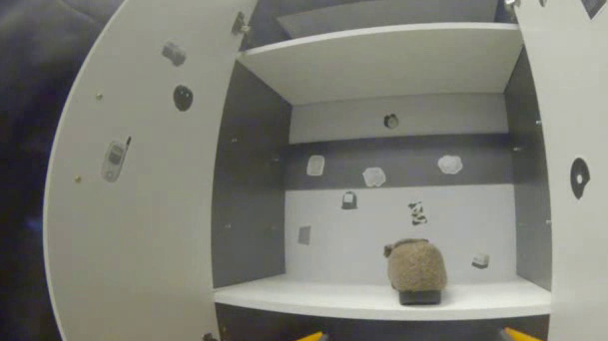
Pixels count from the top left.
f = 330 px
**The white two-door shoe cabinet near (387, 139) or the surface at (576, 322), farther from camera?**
the white two-door shoe cabinet near (387, 139)

